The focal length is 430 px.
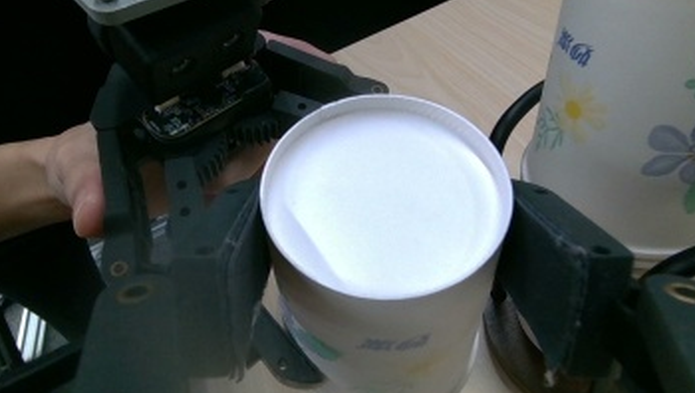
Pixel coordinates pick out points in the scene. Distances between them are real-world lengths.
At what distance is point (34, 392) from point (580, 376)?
8.9cm

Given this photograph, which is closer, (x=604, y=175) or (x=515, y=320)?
(x=604, y=175)

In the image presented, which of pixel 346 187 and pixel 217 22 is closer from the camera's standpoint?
pixel 346 187

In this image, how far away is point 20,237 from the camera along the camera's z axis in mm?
367

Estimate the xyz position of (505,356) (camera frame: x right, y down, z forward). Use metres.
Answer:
(0.078, 0.079, 0.217)

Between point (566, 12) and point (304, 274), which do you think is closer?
point (304, 274)

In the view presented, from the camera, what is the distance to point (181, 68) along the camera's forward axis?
0.139m

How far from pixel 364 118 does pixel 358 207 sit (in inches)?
0.85

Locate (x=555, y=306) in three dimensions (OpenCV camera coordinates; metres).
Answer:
(0.037, 0.020, 0.078)

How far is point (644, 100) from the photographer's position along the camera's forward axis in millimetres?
104

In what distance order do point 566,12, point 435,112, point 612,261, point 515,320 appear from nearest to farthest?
point 612,261 → point 435,112 → point 566,12 → point 515,320

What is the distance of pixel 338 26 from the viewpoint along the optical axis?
1020 millimetres

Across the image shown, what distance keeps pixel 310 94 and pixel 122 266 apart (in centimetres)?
9.3

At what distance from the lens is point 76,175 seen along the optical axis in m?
0.146

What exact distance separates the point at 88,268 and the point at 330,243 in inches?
18.20

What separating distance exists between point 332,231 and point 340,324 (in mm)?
17

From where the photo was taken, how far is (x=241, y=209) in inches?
3.23

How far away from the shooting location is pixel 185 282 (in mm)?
68

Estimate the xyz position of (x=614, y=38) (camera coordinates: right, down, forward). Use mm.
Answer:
(64, -38, 101)

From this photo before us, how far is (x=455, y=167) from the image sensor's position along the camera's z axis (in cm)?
8.8

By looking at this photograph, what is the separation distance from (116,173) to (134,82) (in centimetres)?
3.3

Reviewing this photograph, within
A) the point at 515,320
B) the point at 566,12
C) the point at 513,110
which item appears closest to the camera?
the point at 566,12

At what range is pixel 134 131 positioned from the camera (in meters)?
0.150
